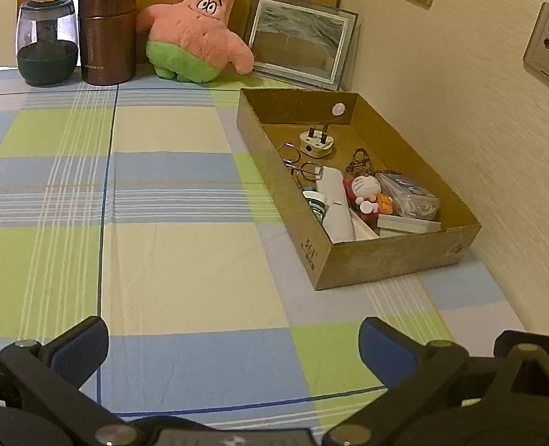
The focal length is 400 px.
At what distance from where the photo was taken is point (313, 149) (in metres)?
0.580

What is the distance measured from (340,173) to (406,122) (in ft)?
0.658

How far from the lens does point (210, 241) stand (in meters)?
0.430

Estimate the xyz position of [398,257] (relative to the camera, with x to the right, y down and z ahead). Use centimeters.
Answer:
(13.2, 3.7, 41.2)

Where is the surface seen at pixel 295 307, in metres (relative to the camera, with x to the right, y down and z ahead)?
(0.021, 0.081, 0.384)

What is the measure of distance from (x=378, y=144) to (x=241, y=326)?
0.390m

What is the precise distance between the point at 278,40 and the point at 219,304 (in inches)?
23.47

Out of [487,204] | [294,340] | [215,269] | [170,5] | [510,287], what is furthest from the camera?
[170,5]

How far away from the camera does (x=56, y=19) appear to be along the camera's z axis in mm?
577

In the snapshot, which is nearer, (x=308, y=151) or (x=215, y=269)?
(x=215, y=269)

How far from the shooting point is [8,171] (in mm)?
449

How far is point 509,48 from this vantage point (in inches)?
16.17

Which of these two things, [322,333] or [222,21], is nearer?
[322,333]

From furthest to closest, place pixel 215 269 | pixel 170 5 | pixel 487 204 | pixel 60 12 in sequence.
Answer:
pixel 170 5
pixel 60 12
pixel 487 204
pixel 215 269

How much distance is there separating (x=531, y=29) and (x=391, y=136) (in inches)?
10.79

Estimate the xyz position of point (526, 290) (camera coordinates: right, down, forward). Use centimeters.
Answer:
(31.2, 8.1, 41.9)

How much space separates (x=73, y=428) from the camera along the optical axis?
0.057 m

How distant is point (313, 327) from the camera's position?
370 mm

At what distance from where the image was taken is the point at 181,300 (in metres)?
0.366

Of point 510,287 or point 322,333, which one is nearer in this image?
point 322,333

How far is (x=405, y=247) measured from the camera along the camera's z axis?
40.4 centimetres

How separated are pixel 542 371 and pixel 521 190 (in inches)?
16.91

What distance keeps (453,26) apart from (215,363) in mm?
545
